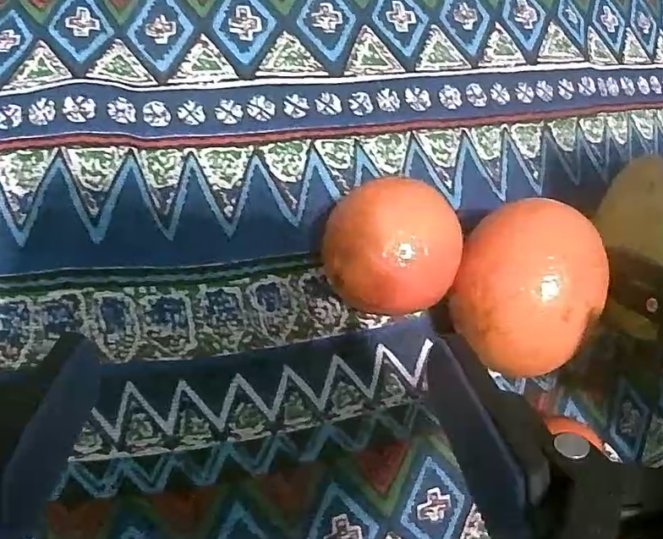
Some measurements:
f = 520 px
(1) At what distance from the camera does the surface at x=135, y=51 appear (centimetres)?
Solution: 18.4 cm.
(2) Depth comparison between the surface at x=31, y=266 and the surface at x=449, y=413: which is farther?
Solution: The surface at x=31, y=266.
(3) How far away does the surface at x=275, y=303 sit from the point where this was shot (centimetres)?
Solution: 17.9 cm.
(4) What's the camera's distance to the surface at x=402, y=420 (centimetres)?
Solution: 18.4 cm.
(5) Say which is more distant from the camera: the surface at x=121, y=33 or the surface at x=333, y=51.
Solution: The surface at x=333, y=51.
(6) What distance is there between the surface at x=449, y=413 and the surface at x=402, y=420 (centimetres)?
Solution: 8.7 cm.
(7) The surface at x=121, y=33 from the surface at x=333, y=51, distance (centimetres)?
Solution: 9.1 cm.
